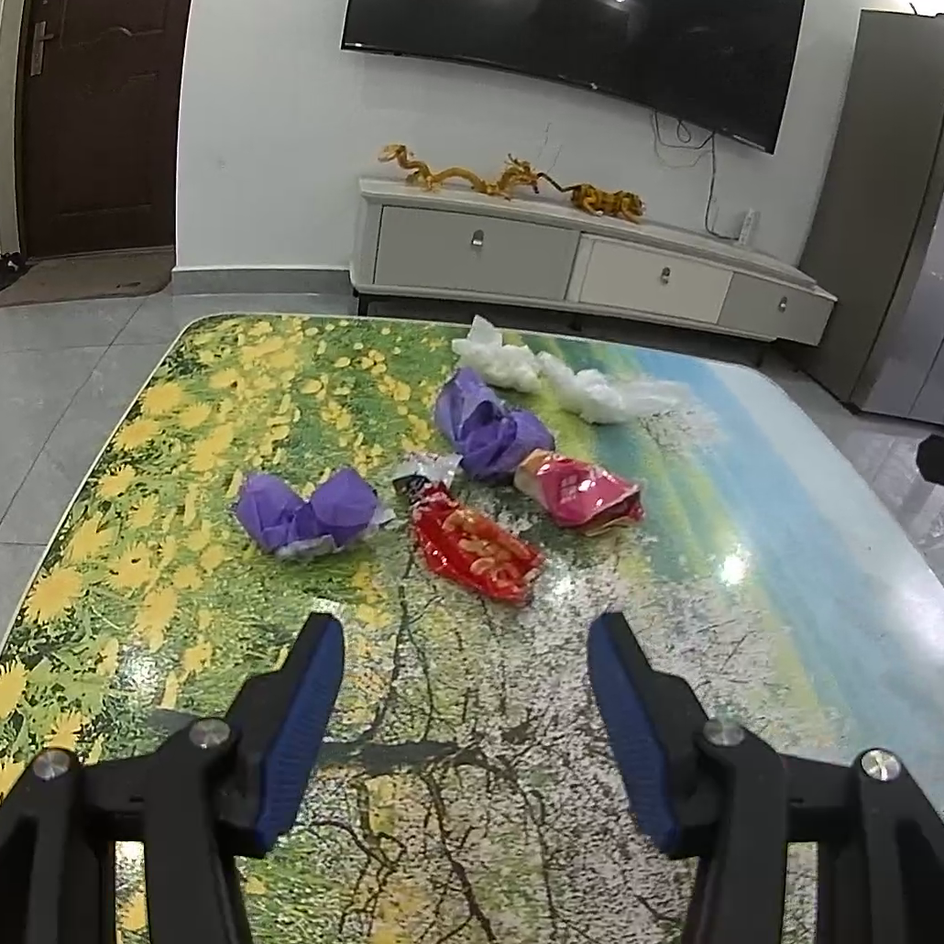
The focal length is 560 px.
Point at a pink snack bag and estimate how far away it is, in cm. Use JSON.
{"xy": [581, 492], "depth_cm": 29.4}
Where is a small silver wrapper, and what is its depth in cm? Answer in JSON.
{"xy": [425, 471], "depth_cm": 29.0}
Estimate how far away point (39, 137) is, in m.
1.600
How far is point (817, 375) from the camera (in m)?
1.981
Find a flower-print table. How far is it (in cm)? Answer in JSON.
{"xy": [796, 575], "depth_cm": 30.2}
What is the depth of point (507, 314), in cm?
177.0
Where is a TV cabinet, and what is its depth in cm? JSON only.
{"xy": [595, 272], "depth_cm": 162.4}
